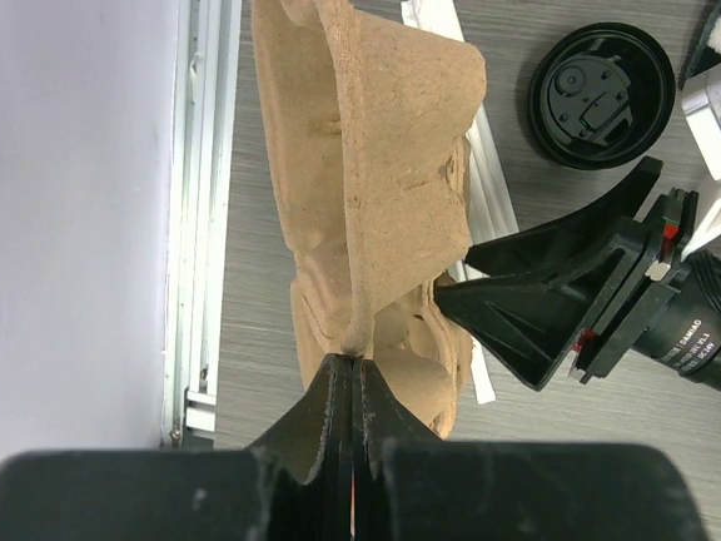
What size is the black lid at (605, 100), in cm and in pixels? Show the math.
Physical size ≈ 9.0 cm
Opposite edges: (553, 48), (650, 146)
Apparent size = √((650 − 553)² + (146 − 48)²) = 138 px
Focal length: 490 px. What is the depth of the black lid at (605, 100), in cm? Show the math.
Depth = focal length × physical size / apparent size = 490 × 9.0 / 138 = 32.0 cm
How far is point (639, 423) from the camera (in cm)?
40.6
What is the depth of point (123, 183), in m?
0.391
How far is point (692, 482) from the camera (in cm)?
41.4
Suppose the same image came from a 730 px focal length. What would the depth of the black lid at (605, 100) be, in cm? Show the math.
Depth = focal length × physical size / apparent size = 730 × 9.0 / 138 = 47.6 cm
